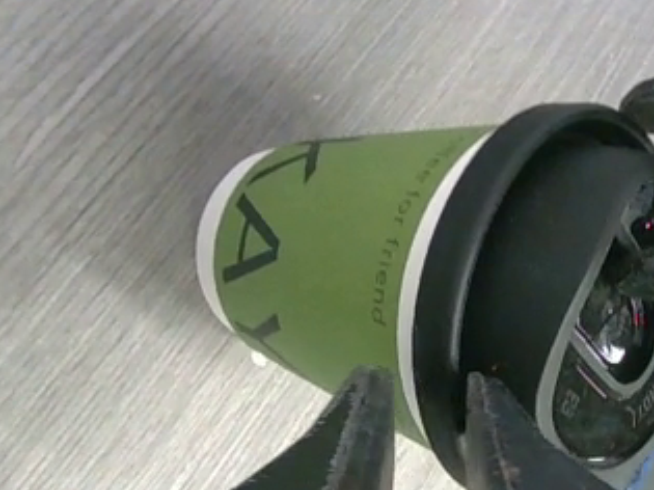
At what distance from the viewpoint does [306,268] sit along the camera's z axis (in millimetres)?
181

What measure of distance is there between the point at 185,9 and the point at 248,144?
4.0cm

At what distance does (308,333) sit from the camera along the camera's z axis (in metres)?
0.18

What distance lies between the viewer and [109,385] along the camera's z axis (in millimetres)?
226

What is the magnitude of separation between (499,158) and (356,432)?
66mm

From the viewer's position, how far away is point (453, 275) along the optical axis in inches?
5.70

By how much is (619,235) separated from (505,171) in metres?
0.03

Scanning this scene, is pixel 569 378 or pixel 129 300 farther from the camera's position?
pixel 129 300

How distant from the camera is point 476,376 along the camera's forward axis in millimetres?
132

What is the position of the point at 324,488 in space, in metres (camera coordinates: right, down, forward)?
(0.000, 0.027, 0.089)

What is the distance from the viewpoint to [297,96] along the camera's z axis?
0.25 metres

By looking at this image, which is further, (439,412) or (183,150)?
(183,150)

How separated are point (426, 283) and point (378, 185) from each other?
0.03m

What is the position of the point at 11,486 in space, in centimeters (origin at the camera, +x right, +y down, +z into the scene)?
(-7.8, 6.1, 21.3)

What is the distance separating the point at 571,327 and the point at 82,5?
0.14m

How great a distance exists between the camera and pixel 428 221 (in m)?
0.15

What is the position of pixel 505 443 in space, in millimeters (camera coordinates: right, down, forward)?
(23, 25, 100)

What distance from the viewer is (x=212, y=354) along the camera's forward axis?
0.803 feet

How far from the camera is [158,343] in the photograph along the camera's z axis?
0.767 feet

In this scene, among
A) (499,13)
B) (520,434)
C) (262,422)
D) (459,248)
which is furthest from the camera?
(499,13)

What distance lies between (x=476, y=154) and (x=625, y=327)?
0.05 metres

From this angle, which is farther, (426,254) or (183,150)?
(183,150)

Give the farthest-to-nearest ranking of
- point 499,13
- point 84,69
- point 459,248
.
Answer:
point 499,13 → point 84,69 → point 459,248
